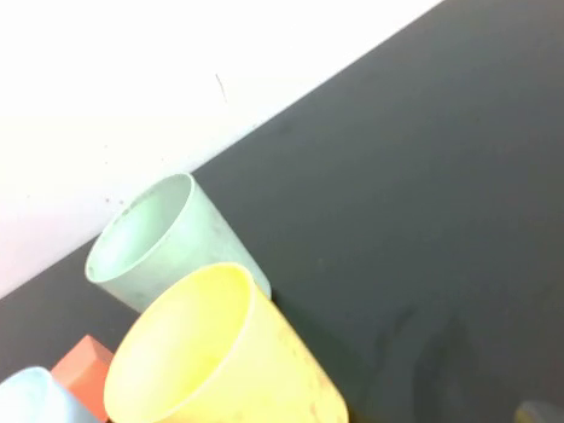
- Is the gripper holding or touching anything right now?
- No, the gripper doesn't appear to be holding or touching anything.
- Is the spot at pixel (426, 256) nearer the camera than the yellow cup at (230, 388) is?
- no
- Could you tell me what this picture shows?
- It shows a tilted view of a few pastel-coloured cups and a red-orange block grouped on a dark surface against a bright white background.
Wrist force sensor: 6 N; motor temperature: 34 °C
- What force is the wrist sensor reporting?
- The wrist force sensor is reporting 6 N.
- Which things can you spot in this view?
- I can spot a yellow cup, a pale green cup, part of a light blue cup, a red-orange block, a dark surface and a white background.
